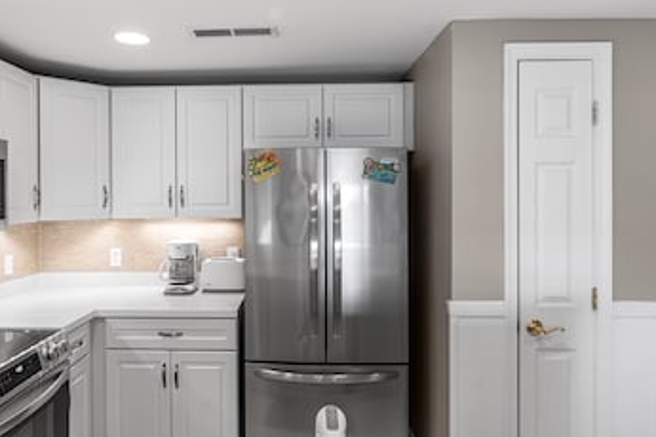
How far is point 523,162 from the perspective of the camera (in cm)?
231

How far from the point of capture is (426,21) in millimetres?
2286

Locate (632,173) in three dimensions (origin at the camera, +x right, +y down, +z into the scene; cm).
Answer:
(135, -21, 235)

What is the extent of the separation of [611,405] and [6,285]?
3214 mm

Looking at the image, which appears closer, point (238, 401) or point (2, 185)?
point (2, 185)

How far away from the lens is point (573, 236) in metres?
2.33

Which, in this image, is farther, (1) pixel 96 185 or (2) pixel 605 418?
(1) pixel 96 185

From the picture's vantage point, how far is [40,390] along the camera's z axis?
6.38ft

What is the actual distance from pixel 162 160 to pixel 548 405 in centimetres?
244

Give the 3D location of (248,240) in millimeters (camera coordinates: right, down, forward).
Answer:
(-440, 112, 2638)

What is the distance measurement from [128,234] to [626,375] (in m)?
2.88

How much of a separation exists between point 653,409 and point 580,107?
4.56 ft

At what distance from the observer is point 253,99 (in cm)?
300

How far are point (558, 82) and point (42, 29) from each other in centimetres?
241

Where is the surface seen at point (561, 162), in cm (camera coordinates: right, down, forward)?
(104, -26, 232)

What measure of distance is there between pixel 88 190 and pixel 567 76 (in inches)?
104

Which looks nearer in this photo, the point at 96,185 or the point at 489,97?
the point at 489,97

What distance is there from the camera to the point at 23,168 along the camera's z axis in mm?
2556

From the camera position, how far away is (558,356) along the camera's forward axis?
2353mm

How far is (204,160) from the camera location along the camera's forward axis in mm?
3018

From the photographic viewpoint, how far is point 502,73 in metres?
2.30
